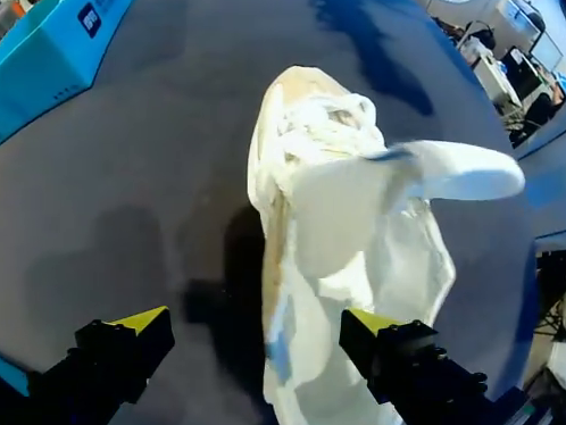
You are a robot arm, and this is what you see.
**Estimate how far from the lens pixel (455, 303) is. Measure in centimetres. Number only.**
19.1

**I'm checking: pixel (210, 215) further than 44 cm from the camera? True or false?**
false

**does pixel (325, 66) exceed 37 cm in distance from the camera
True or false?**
false

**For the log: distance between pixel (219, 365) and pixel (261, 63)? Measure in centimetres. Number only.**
31.2

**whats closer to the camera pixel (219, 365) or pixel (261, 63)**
pixel (219, 365)

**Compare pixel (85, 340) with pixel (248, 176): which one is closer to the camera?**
pixel (85, 340)

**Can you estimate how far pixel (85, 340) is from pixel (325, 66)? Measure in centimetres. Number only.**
31.2

